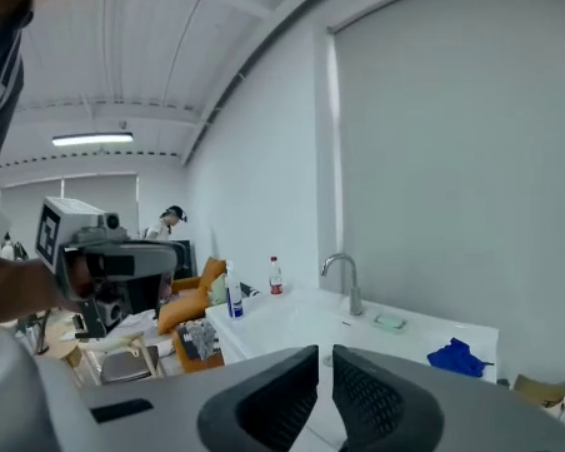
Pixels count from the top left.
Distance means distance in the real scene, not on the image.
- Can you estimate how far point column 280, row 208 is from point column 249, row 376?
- 114.4 cm.
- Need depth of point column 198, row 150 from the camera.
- 318.9 cm.
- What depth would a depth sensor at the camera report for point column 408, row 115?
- 68.7 cm.
